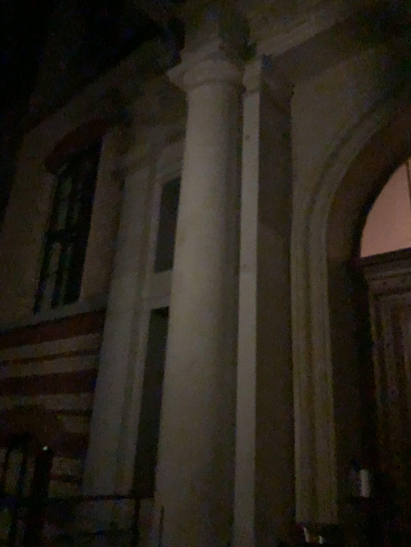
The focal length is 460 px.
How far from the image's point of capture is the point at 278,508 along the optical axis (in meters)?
3.65

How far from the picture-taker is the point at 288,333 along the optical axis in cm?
414

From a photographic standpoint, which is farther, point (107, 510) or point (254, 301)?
point (254, 301)

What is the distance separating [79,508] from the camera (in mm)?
2953

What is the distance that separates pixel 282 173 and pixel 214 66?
50.6 inches

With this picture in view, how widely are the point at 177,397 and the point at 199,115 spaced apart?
2759 mm

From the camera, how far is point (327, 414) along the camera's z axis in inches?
152

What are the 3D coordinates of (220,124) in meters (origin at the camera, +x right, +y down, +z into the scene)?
(0.15, -1.40, 4.51)

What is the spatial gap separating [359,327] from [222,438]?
1697mm

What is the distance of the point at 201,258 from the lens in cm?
403

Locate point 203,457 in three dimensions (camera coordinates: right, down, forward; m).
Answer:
(-0.01, 1.42, 3.45)

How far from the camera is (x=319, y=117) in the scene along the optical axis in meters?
4.85

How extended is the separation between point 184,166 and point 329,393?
2.50 m

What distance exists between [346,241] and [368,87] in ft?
4.93

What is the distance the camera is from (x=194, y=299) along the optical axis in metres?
3.90

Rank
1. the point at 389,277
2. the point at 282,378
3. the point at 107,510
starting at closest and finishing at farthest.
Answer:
the point at 107,510 < the point at 282,378 < the point at 389,277

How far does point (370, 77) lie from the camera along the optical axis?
14.7 feet

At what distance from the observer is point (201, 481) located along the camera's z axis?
3.40 metres

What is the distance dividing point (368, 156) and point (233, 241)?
5.28 feet

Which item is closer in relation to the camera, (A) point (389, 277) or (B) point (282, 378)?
(B) point (282, 378)

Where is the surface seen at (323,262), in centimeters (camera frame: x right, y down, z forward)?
(112, -5, 437)

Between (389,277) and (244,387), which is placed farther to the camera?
(389,277)

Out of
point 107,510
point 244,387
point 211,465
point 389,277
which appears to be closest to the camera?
point 107,510
